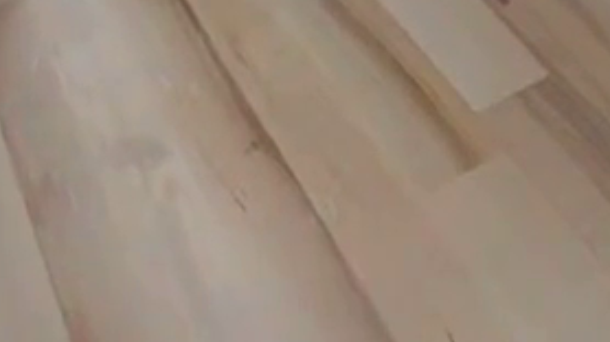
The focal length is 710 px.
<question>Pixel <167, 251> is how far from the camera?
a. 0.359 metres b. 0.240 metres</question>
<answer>a</answer>
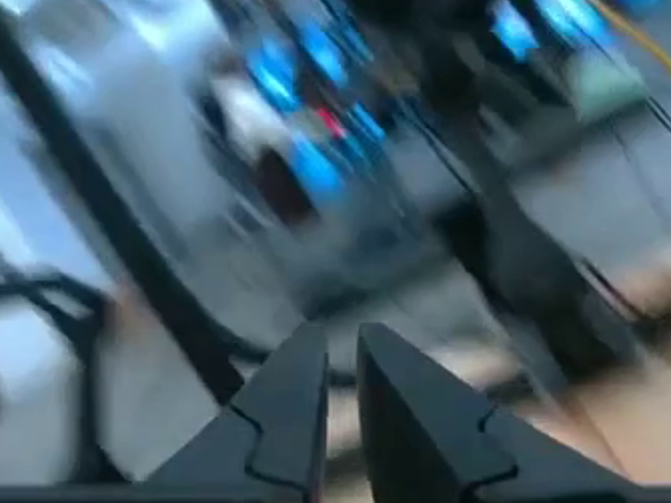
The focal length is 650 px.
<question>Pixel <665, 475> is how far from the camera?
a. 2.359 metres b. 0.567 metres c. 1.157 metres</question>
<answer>b</answer>
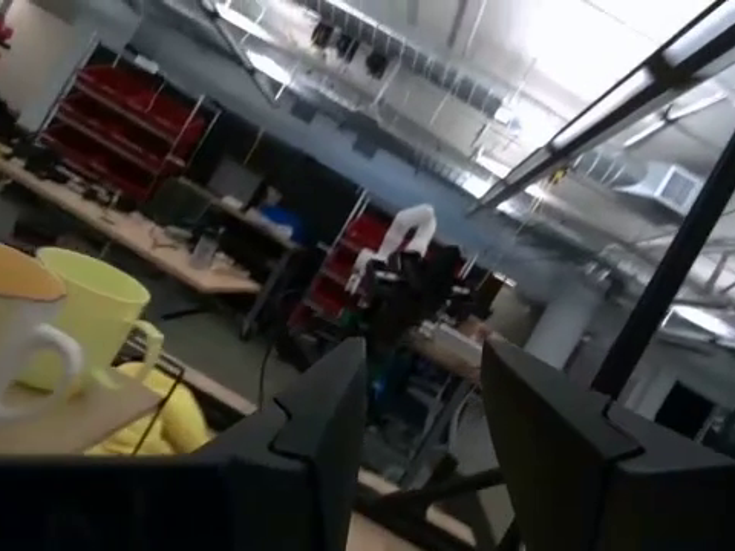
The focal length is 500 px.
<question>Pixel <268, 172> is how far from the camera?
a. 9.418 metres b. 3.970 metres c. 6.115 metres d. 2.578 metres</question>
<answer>b</answer>
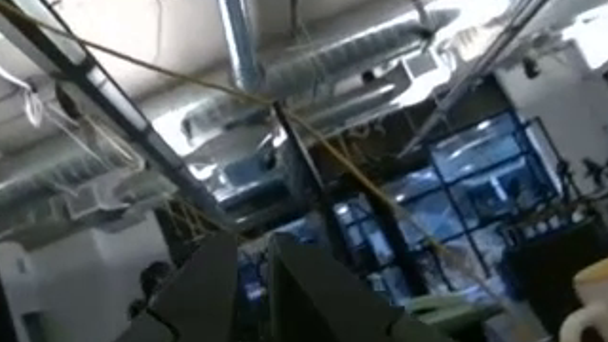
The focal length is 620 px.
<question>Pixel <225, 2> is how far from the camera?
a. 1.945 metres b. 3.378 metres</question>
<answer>b</answer>
